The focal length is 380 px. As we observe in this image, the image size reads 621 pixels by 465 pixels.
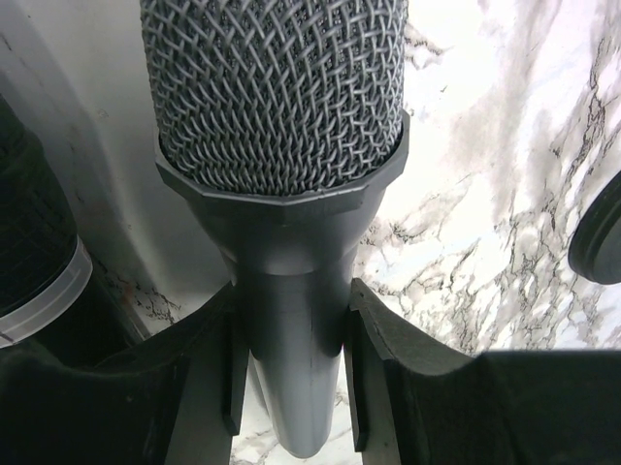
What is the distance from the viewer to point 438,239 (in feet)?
0.60

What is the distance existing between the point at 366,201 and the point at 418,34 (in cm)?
7.4

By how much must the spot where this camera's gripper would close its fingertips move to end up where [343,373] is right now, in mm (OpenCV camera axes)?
(24, 62, 73)

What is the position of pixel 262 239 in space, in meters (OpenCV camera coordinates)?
(-0.010, 0.001, 0.077)

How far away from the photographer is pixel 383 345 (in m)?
0.08

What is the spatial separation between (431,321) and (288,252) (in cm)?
17.0

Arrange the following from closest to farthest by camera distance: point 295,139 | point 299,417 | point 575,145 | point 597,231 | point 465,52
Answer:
point 295,139 → point 465,52 → point 299,417 → point 575,145 → point 597,231

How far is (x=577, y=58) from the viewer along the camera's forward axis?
0.487 ft

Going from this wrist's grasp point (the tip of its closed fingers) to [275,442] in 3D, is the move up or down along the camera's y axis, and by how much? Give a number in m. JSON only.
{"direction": "down", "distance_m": 0.113}

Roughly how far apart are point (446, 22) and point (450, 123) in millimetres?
36

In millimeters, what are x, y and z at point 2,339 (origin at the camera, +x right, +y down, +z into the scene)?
(-67, 23, 81)

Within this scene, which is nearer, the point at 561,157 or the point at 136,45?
the point at 136,45

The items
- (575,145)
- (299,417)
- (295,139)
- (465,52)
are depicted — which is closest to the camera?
(295,139)

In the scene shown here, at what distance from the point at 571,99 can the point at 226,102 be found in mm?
161

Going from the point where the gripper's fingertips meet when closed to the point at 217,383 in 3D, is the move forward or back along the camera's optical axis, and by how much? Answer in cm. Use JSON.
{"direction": "back", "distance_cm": 6.0}

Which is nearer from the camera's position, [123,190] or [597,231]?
[123,190]

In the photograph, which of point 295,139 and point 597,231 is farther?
point 597,231

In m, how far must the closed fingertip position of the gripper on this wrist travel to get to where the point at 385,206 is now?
0.05

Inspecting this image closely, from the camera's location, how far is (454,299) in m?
0.22

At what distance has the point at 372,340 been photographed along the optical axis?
83 millimetres

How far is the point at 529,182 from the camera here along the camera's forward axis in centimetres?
18.3

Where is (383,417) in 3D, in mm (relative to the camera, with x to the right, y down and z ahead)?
(11, 29, 61)

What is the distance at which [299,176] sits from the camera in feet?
0.23

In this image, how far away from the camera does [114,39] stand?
91 mm

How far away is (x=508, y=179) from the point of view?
176mm

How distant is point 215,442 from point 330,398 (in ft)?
0.24

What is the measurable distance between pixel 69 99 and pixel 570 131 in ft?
0.64
